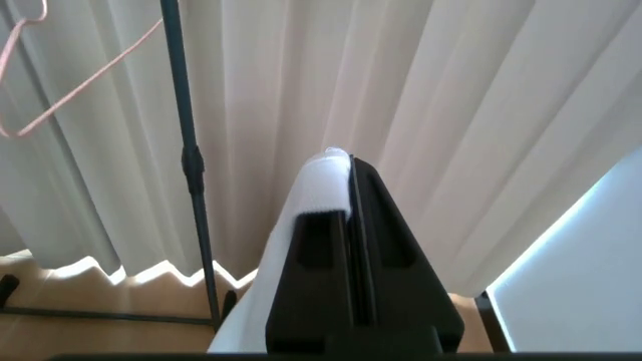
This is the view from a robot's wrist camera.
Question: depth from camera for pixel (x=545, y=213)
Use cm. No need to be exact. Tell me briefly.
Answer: Looking through the camera, pixel (x=545, y=213) is about 99 cm away.

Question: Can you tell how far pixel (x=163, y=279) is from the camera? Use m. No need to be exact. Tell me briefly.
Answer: Pixel (x=163, y=279) sits 1.25 m from the camera.

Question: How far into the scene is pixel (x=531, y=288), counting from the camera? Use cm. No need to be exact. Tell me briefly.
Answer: The camera sees pixel (x=531, y=288) at a depth of 111 cm.

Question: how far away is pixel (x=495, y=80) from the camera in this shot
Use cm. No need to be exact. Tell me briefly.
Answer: Pixel (x=495, y=80) lies at roughly 69 cm from the camera.

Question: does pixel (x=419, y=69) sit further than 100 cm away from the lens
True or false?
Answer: false

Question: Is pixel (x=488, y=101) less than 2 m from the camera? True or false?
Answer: true

